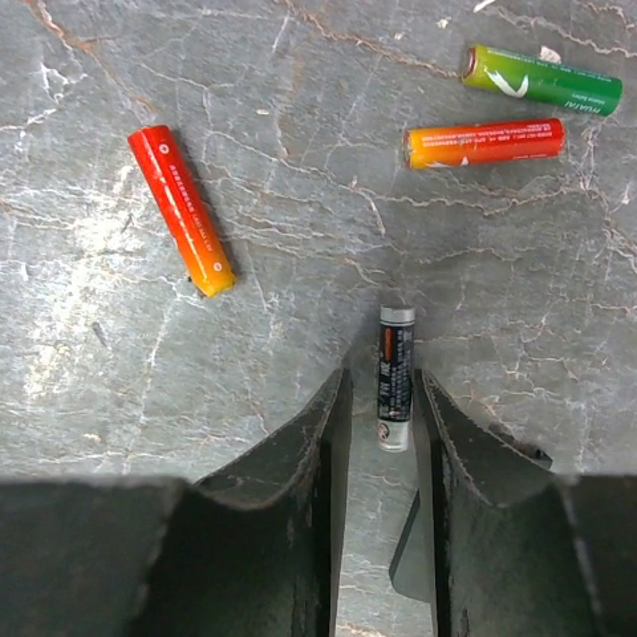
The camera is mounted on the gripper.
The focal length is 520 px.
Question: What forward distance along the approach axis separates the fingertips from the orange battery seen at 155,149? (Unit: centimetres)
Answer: Looks like 3.1 centimetres.

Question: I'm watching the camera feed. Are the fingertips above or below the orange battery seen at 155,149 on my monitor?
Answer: In the camera image, the fingertips are below the orange battery seen at 155,149.

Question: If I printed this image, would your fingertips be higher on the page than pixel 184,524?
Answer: Yes.

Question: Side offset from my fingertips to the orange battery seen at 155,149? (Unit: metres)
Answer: Maybe 0.053 metres left.

